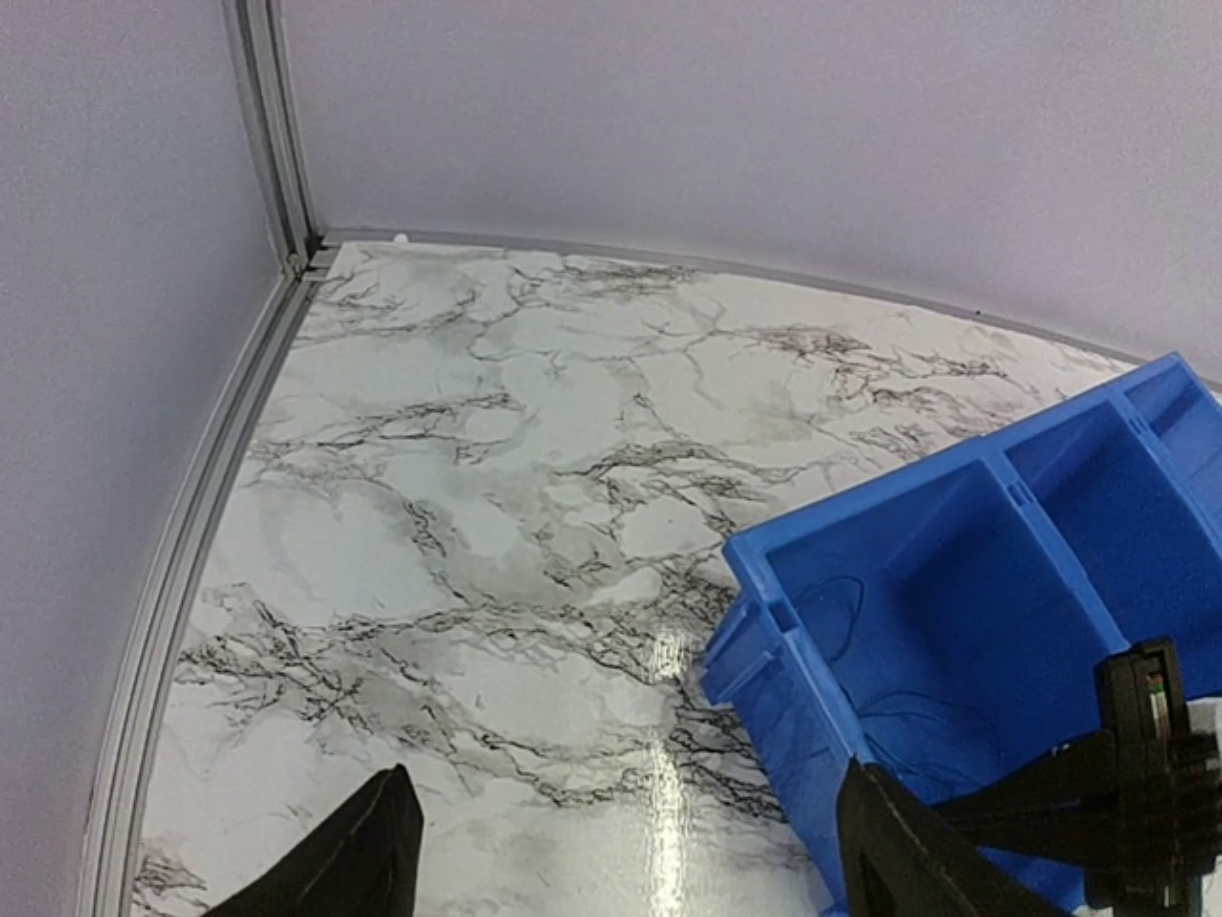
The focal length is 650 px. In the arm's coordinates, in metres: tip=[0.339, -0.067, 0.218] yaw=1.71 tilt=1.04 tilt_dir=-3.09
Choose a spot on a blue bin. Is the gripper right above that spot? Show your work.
Blue bin: at (923, 621)
Spot straight below the gripper: (568, 840)
Gap right in the image ≈ 0.201 m
Gap up in the image ≈ 0.111 m
Image right, in the arm's axes = (cos(yaw), sin(yaw)) = (cos(1.71), sin(1.71)) = (-0.139, 0.990)
Image up, in the arm's axes = (-sin(yaw), cos(yaw)) = (-0.990, -0.139)
Move = gap right × image right + gap up × image up = 0.201 × (-0.139, 0.990) + 0.111 × (-0.990, -0.139) = (-0.138, 0.184) m
Target = tip + move = (0.339, -0.067) + (-0.138, 0.184) = (0.201, 0.117) m
Distance to move = √((-0.138)² + 0.184²) = 0.230 m
Lined up (within 0.02 m)? 0.230 ≥ 0.02, so no
